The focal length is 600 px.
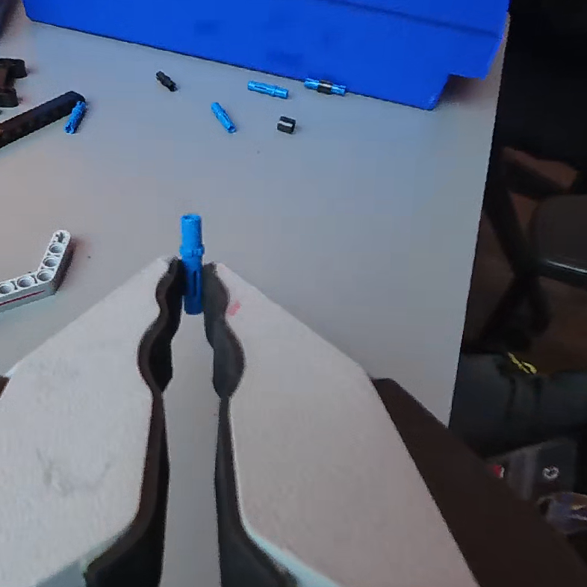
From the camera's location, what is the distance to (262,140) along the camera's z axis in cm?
32.7

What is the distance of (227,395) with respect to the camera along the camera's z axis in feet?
0.340

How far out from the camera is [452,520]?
0.076 metres

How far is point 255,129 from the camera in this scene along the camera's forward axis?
33.5 cm

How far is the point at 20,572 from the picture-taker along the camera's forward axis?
0.061 m
